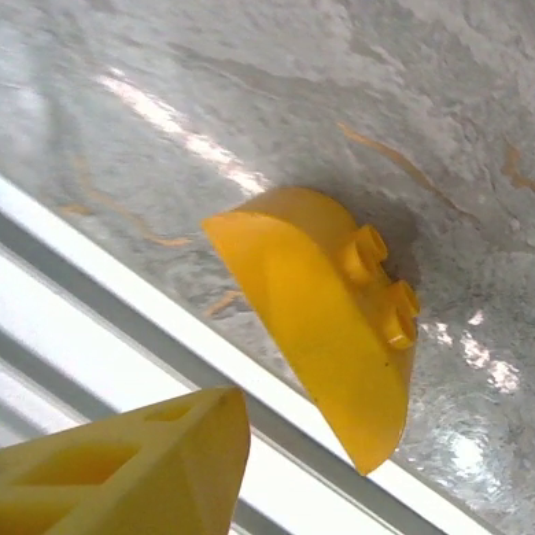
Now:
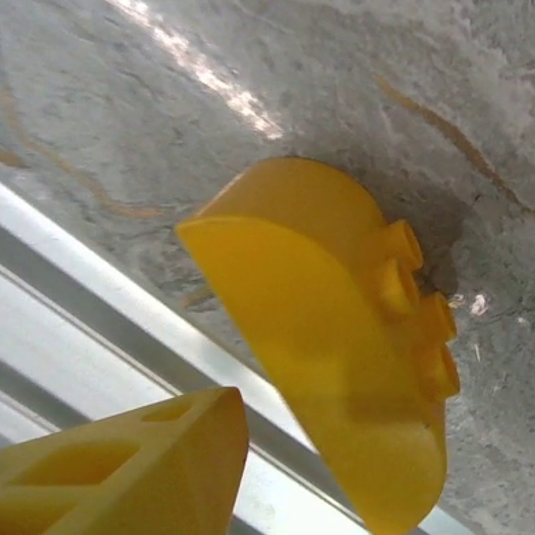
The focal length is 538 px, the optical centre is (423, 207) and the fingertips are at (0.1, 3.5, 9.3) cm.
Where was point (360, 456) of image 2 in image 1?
[341, 400]
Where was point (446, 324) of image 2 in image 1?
[407, 301]
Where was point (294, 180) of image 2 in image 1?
[286, 196]
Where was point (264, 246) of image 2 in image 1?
[259, 234]
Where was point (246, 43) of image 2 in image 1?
[246, 109]
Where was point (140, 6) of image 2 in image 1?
[173, 90]
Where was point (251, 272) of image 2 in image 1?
[252, 255]
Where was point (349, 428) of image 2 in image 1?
[334, 375]
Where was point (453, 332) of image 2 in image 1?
[414, 309]
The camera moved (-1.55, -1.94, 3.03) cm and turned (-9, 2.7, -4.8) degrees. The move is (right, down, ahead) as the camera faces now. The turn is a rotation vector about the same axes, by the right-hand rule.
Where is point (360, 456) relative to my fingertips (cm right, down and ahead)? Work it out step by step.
In image 1: (341, 400)
Lens distortion: small
Corrected for the turn = (341, 400) rotated by (9, -2.7, 4.8) degrees = (307, 302)
Shift in y = 302 − 456 = -154 px
Pixels from centre = 302 − 207 = 95 px
Depth = (focal length × move down − pixels from centre × move ahead) / shift = (538 × (-1.94) − 95 × 3.03) / (-154) = (-1043.72 − 287.85) / (-154) = -1331.57 / (-154) = 8.6 cm
Right of the camera = (x − centre x) × depth / focal length = (360 − 423) × 8.6 / 538 = -1.0 cm
Down from the camera = (y − centre y) × depth / focal length = (456 − 207) × 8.6 / 538 = 4.0 cm
Offset = (right, down, depth) − fingertips = (-1.0, 4.0, 8.6) − (0.1, 3.5, 9.3) = (-1.1, 0.5, -0.7) cm
Between the fingers? yes
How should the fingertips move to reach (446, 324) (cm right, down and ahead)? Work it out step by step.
In image 1: (407, 301)
Lens distortion: small
Corrected for the turn = (407, 301) rotated by (9, -2.7, 4.8) degrees = (378, 213)
Shift in y = 213 − 324 = -111 px
Pixels from centre = 213 − 207 = 6 px
Depth = (focal length × move down − pixels from centre × move ahead) / shift = (538 × (-1.94) − 6 × 3.03) / (-111) = (-1043.72 − 18.18) / (-111) = -1061.9 / (-111) = 9.6 cm
Right of the camera = (x − centre x) × depth / focal length = (446 − 423) × 9.6 / 538 = 0.4 cm
Down from the camera = (y − centre y) × depth / focal length = (324 − 207) × 9.6 / 538 = 2.1 cm
Offset = (right, down, depth) − fingertips = (0.4, 2.1, 9.6) − (0.1, 3.5, 9.3) = (0.3, -1.4, 0.3) cm
Between the fingers? maybe
